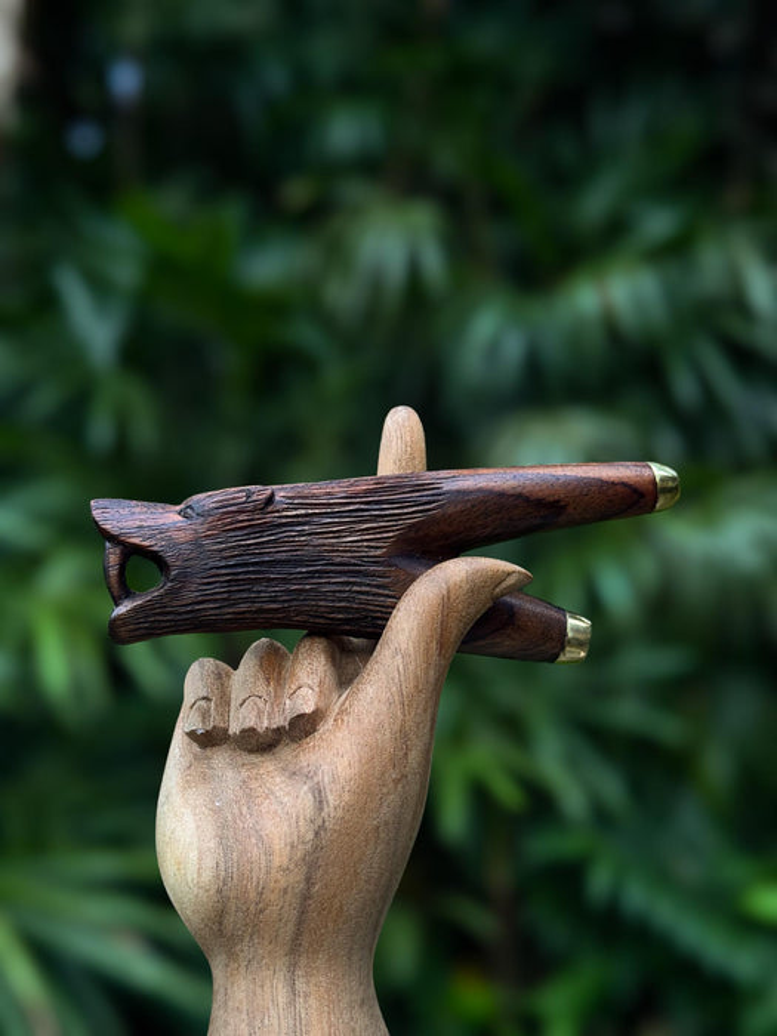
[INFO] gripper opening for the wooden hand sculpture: 45 millimetres
